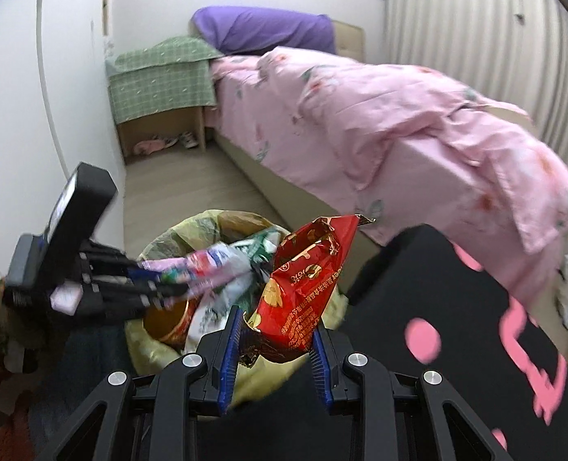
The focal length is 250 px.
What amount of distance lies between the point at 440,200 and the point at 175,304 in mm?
463

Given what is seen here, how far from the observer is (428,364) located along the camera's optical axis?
0.181m

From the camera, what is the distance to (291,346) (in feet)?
0.297

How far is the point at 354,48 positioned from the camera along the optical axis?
6.033ft

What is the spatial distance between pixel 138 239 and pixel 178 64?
1038mm

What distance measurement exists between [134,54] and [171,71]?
0.875 ft

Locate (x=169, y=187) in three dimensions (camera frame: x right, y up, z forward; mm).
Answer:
(-637, 250, 1302)

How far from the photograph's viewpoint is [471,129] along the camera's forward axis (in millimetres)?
362

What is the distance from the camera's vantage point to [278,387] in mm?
165

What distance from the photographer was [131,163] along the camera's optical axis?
1.527m

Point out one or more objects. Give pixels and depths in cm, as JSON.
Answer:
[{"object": "red snack bag", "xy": [305, 278], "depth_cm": 9.8}]

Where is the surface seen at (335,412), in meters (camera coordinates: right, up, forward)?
(0.016, -0.055, 0.061)

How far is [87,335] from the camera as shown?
8.62 inches

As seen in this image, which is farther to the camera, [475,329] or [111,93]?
[111,93]

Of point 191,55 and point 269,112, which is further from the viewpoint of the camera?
point 191,55

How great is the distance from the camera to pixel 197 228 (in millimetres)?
319

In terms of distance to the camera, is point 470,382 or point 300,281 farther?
point 470,382

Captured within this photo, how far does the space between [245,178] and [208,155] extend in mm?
418
